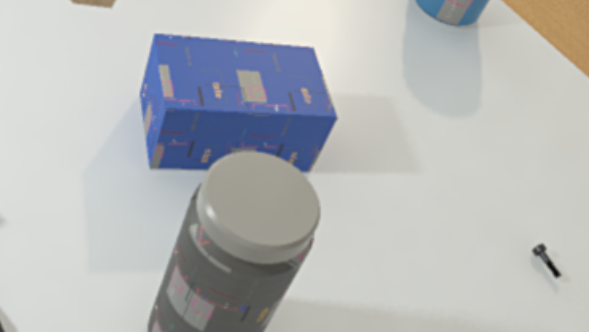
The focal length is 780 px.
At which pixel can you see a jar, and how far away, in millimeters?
(232, 264), 388 millimeters

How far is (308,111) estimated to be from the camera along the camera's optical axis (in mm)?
567

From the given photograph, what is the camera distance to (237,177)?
0.400m

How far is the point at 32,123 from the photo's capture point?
0.567 metres

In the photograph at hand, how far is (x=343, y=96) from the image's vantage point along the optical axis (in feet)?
2.269

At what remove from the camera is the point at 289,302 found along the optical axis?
1.763ft

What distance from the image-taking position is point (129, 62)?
25.04 inches

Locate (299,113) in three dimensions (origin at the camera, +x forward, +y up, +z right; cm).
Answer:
(56.3, 3.8, 0.3)

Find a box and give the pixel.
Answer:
[232, 102]

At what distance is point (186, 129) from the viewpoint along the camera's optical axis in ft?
1.794

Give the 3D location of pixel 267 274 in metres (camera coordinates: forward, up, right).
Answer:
(0.392, -0.053, -0.013)

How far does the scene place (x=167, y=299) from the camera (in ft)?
1.452
